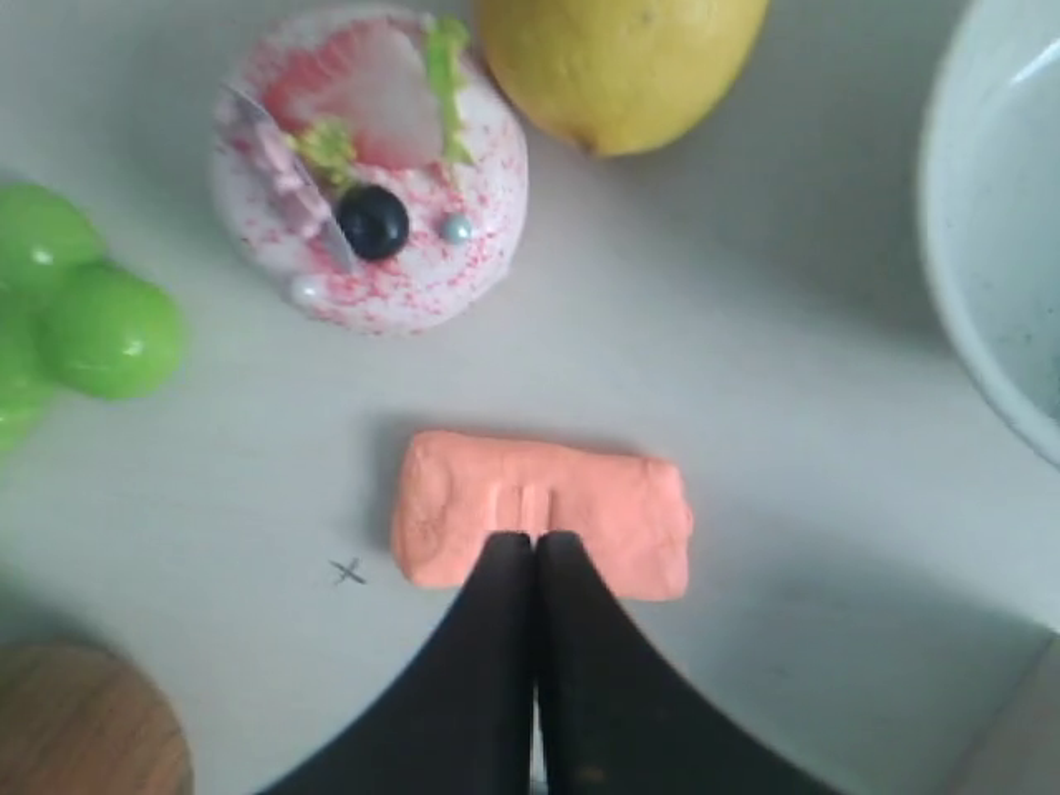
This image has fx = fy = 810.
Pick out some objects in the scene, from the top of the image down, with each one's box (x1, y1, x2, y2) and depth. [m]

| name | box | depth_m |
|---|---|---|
| white bowl | [919, 0, 1060, 465] | 0.191 |
| yellow lemon | [475, 0, 768, 156] | 0.154 |
| decorated toy cupcake | [212, 5, 527, 335] | 0.165 |
| green plastic toy | [0, 182, 186, 452] | 0.193 |
| pink clay block | [391, 431, 694, 601] | 0.204 |

